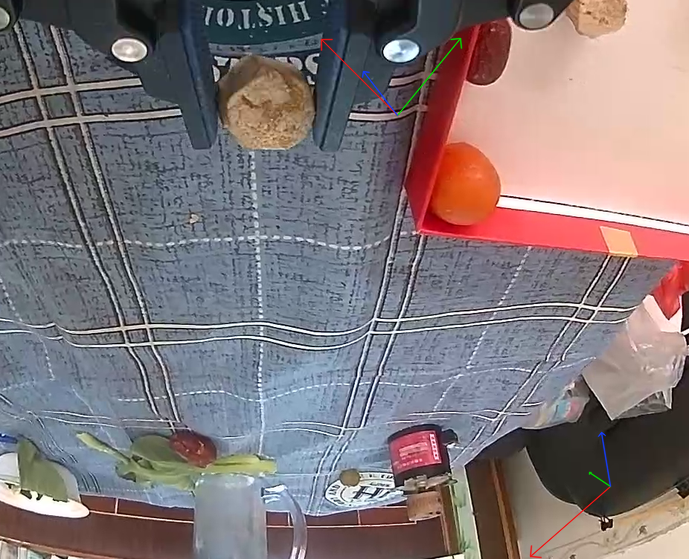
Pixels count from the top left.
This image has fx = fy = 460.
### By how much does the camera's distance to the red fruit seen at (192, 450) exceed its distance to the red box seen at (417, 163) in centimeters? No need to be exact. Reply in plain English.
The red fruit seen at (192, 450) is farther by 20 cm.

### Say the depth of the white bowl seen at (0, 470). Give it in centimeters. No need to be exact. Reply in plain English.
About 39 cm.

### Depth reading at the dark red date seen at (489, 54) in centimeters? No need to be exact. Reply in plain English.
That's 14 cm.

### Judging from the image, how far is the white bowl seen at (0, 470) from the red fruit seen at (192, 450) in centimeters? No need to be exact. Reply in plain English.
It's about 27 cm.

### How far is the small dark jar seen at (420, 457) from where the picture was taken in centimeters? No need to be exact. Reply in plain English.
Roughly 41 cm from the viewpoint.

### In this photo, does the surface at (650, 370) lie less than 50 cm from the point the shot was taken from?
No

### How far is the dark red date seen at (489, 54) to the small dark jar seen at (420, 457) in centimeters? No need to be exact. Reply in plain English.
Best guess: 37 cm.

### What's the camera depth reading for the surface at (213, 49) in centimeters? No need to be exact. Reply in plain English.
Roughly 14 cm.

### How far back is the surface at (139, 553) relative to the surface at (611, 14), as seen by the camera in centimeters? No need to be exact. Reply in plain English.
65 cm more distance.

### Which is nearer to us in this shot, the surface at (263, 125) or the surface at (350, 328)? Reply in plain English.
It looks like the surface at (263, 125) is nearer.

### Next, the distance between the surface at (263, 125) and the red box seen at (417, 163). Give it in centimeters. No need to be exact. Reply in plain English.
About 9 cm.

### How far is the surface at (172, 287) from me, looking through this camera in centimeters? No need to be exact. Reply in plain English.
Around 23 cm.

